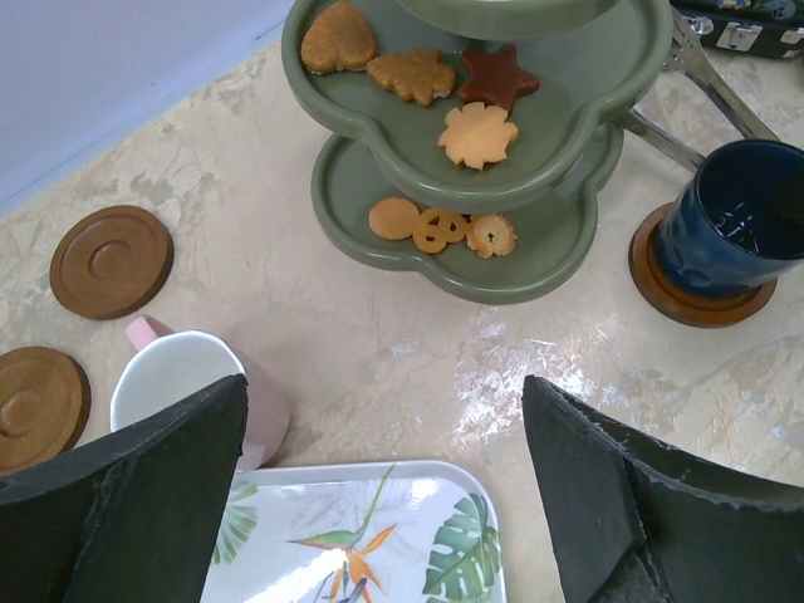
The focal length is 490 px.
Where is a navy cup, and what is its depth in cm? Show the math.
Position in the image: (746, 197)
Endpoints: (729, 143), (729, 295)
Size in the image = 295 - 143 = 152 px
Actual size ≈ 10.5 cm
Depth = focal length · actual size / size in the image = 490 · 10.5 / 152 = 33.8 cm
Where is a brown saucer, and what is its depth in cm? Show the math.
Position in the image: (113, 260)
Endpoints: (67, 307), (155, 219)
Size in the image = √((155 - 67)² + (307 - 219)²) = 124 px
Actual size ≈ 10.7 cm
Depth = focal length · actual size / size in the image = 490 · 10.7 / 124 = 42.3 cm
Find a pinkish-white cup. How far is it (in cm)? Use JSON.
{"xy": [173, 364], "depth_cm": 30.4}
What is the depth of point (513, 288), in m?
0.388
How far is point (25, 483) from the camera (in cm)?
7.3
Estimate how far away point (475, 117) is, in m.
0.285
